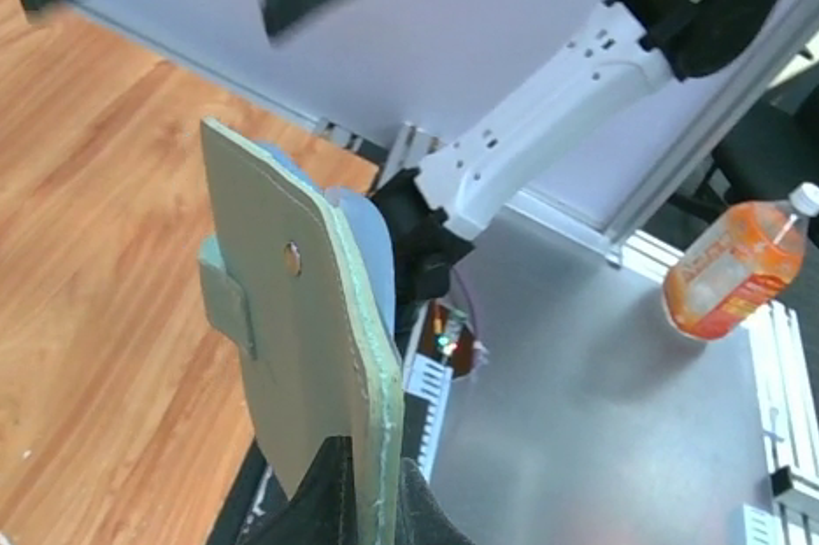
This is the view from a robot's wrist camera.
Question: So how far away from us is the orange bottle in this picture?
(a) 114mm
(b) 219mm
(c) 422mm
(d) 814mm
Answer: d

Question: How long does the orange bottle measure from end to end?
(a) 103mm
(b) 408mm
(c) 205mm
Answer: c

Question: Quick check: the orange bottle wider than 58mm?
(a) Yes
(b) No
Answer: a

